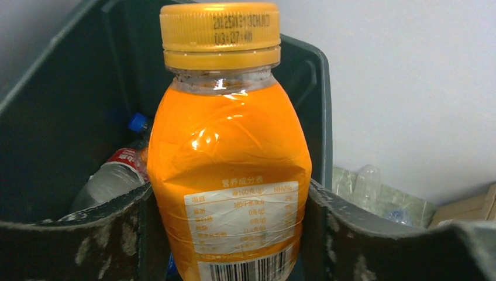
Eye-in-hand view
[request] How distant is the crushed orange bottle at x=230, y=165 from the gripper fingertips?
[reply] 6.3 cm
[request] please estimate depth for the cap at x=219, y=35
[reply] 8.2 cm
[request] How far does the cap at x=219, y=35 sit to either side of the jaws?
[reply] left: 0.3 cm
